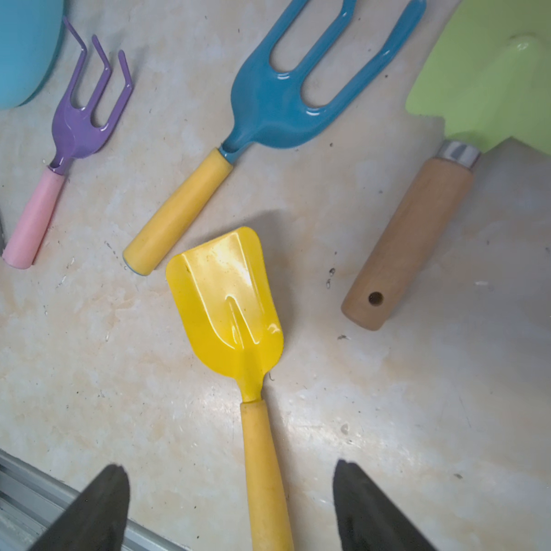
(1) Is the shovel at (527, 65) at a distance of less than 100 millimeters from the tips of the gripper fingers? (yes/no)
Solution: No
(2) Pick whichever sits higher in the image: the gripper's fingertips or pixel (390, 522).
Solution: The gripper's fingertips
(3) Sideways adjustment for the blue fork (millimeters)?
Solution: right: 25
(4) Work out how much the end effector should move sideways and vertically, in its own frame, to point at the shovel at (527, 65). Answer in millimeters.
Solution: right: 124 / up: 109
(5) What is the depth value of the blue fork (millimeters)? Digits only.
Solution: 186
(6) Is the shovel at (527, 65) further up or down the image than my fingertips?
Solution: Up
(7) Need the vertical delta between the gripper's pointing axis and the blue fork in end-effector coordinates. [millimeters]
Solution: up: 90
